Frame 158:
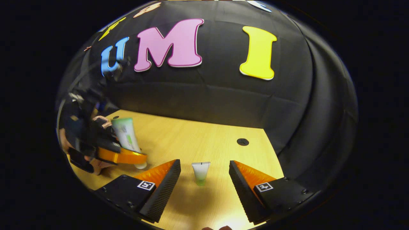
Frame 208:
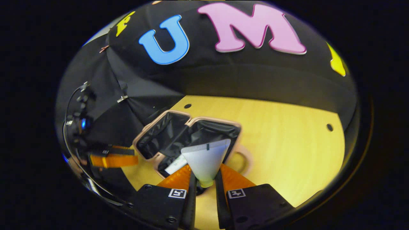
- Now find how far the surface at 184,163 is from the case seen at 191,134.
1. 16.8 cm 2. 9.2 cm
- 1
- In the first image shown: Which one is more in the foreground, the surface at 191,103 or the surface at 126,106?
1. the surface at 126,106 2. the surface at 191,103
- 2
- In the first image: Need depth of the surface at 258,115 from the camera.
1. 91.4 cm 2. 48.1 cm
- 2
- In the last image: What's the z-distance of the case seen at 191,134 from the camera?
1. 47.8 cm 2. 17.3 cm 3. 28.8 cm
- 1
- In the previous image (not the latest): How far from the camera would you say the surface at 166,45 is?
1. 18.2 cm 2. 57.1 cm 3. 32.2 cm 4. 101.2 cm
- 3
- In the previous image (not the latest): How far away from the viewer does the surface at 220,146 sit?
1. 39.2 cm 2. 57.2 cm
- 1
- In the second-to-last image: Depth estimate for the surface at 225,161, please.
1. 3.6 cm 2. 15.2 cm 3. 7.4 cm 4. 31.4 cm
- 4
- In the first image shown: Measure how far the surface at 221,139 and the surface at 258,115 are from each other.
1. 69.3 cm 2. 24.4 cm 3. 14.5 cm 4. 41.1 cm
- 2
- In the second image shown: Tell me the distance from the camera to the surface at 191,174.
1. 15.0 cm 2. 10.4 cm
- 2
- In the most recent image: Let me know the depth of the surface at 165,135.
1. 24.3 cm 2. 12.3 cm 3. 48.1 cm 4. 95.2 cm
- 3
